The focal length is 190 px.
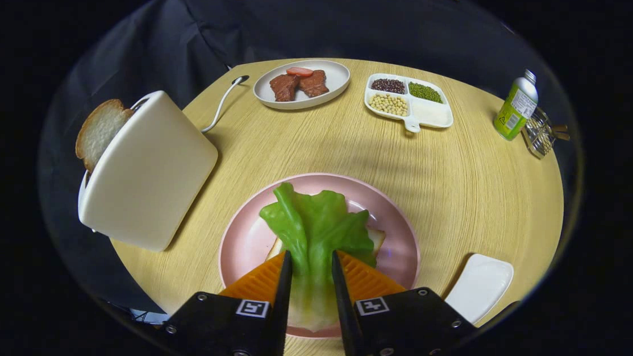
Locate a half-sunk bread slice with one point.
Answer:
(99, 131)

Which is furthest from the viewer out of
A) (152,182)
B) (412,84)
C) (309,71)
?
(309,71)

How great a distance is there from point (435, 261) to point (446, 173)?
0.442 ft

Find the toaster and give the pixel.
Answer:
(149, 170)

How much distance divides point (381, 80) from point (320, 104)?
15.4 centimetres

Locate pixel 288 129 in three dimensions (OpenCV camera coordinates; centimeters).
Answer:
(-4.7, -9.2, 30.1)

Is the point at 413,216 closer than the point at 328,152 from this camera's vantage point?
Yes

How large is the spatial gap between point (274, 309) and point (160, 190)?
220 millimetres

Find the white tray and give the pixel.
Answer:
(480, 286)

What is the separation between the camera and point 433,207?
0.641 ft

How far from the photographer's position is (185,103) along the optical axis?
712 millimetres

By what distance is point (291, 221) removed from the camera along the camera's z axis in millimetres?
146

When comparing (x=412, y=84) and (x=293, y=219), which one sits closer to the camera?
(x=293, y=219)

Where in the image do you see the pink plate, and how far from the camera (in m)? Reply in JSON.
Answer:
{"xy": [395, 216], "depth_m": 0.173}

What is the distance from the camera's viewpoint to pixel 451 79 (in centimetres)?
33.6

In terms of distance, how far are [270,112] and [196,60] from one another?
76.4 cm

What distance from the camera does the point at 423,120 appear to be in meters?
0.253

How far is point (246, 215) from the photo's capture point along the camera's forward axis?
197 mm

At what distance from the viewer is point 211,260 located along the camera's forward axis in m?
0.198

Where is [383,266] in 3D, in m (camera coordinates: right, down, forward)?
(0.070, 0.104, 0.163)

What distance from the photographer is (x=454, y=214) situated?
18.4 cm

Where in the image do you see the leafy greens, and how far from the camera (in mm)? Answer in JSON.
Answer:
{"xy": [316, 230], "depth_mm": 146}
